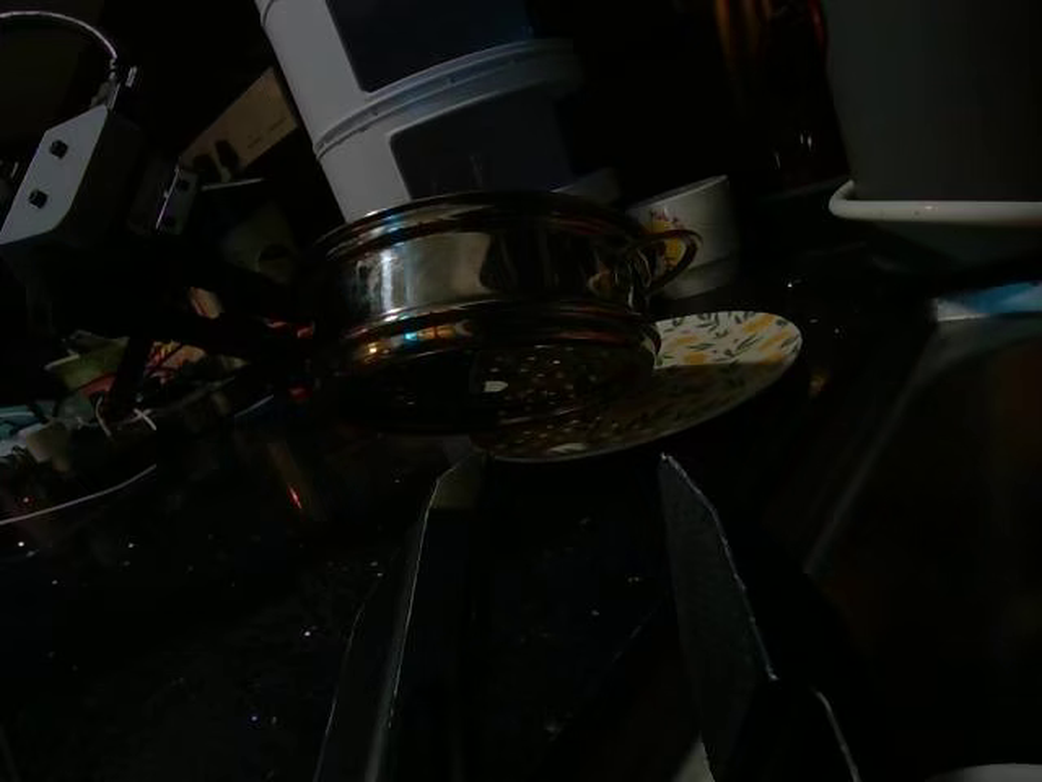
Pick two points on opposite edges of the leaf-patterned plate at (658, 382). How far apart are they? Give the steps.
Real size ~ 17.2 cm
Edge pixels: (504, 460), (785, 319)
Size in the image = sqrt((785 - 504)**2 + (460 - 319)**2) = 314 px
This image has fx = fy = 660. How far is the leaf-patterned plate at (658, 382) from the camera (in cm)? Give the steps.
Depth = focal length * real size / size in the image = 660 * 17.2 / 314 = 36.2 cm
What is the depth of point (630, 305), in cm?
27.5
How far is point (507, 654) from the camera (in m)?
0.196
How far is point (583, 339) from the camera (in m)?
0.257
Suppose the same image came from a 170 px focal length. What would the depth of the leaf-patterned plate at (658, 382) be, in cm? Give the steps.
Depth = focal length * real size / size in the image = 170 * 17.2 / 314 = 9.3 cm
